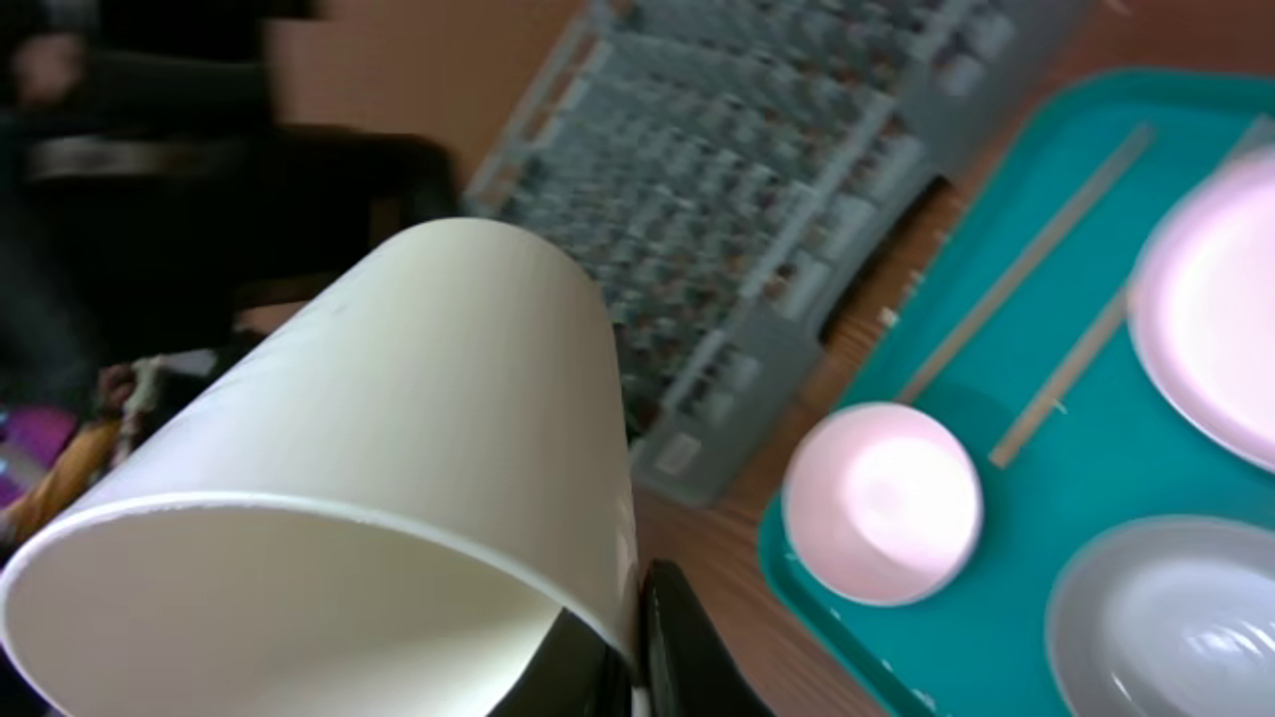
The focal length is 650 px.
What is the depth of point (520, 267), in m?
0.122
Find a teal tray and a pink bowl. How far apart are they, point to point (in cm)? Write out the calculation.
Teal tray: pixel (1118, 465), depth ≈ 35.1 cm
Pink bowl: pixel (883, 494), depth ≈ 41.1 cm
Difference in the image plane ≈ 11.0 cm
Depth difference = 41.1 - 35.1 = 6.0 cm
Straight-line distance = √(difference in the image plane² + depth difference²) = √(11.0² + 6.0²) = 12.5 cm
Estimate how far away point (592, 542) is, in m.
0.078
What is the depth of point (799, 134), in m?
0.570
